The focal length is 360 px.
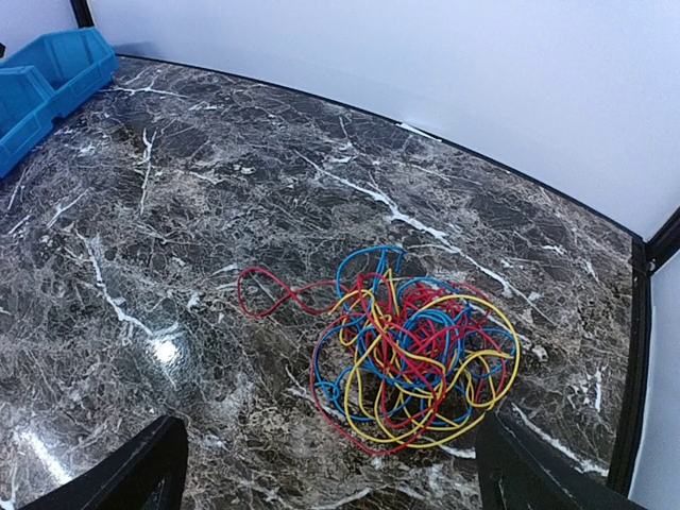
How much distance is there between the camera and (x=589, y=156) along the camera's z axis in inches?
14.14

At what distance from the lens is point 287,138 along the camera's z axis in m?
0.424

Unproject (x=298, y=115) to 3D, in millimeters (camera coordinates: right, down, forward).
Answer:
(-42, -185, 454)

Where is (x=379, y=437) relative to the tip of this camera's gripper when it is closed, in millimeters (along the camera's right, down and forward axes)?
(35, 77, 143)

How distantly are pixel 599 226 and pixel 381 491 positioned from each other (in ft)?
1.248

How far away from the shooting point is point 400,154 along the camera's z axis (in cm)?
41.0

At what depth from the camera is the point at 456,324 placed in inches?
8.84

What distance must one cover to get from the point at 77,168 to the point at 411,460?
1.677 ft

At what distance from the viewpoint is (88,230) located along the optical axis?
34.1 centimetres

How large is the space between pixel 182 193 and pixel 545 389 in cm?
40.1

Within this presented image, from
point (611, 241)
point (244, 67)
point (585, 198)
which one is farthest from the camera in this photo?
point (244, 67)

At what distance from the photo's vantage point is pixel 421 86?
0.425 meters

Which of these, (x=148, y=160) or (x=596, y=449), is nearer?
(x=596, y=449)

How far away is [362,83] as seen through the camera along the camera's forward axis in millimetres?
466

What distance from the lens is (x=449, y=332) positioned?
22.0 centimetres

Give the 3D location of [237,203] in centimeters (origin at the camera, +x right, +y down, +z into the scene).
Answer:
(-9.4, -5.4, 36.1)

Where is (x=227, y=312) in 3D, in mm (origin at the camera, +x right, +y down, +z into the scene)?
(-85, 47, 292)

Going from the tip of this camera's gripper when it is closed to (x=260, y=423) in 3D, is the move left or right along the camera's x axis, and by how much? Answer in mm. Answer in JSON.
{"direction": "left", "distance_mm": 50}

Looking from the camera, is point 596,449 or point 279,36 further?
point 279,36

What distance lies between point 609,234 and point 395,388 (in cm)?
32.9

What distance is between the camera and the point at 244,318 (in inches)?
11.40

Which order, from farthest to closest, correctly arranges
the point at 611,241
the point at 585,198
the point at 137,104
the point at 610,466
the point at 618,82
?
1. the point at 137,104
2. the point at 585,198
3. the point at 611,241
4. the point at 618,82
5. the point at 610,466

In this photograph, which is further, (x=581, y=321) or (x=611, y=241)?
(x=611, y=241)

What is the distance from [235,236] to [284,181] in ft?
0.282

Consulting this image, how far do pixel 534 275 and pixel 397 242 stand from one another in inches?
5.57

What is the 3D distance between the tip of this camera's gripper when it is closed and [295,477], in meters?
0.163

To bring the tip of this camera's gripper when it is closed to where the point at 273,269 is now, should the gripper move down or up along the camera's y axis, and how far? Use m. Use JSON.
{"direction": "up", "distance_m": 0.040}
